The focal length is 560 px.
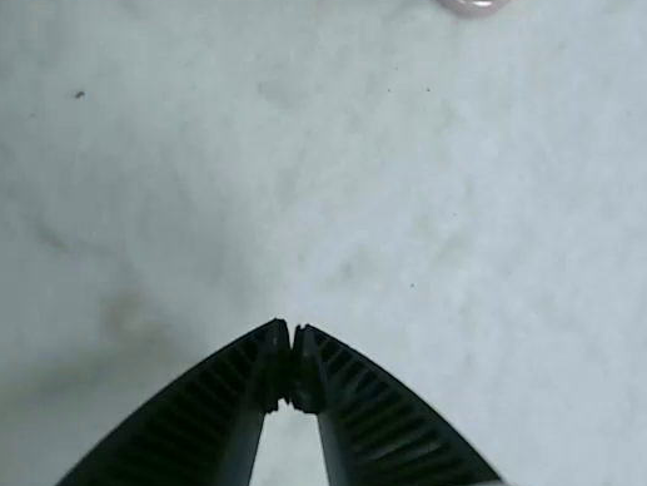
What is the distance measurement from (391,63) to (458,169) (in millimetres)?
38

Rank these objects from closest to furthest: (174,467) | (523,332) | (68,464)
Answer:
(174,467) → (68,464) → (523,332)

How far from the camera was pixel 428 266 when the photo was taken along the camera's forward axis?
0.170 m

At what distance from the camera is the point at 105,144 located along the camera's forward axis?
136 millimetres

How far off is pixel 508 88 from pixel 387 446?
138 mm

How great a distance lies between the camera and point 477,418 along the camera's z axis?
0.567 ft

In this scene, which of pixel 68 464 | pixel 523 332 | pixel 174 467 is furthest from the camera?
pixel 523 332

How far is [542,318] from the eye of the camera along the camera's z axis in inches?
7.34

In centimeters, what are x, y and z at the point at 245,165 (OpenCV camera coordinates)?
(-2.0, -2.0, 14.9)

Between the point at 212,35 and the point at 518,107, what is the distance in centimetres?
10.2

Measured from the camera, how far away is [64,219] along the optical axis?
131 millimetres

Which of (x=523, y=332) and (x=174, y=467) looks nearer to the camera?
(x=174, y=467)

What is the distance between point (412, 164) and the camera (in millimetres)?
170

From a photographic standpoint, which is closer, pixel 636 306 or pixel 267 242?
pixel 267 242

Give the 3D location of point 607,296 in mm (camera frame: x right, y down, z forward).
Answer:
(101, 19, 200)

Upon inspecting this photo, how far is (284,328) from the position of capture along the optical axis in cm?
13.3

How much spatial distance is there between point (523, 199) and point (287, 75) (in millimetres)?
88

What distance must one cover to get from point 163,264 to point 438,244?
8.2cm

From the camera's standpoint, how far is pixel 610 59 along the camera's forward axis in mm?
209

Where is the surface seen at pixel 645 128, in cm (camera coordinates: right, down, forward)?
(12.1, -4.3, 21.4)

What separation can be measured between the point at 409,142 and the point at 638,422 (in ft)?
0.438

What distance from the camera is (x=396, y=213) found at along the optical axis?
0.546 ft
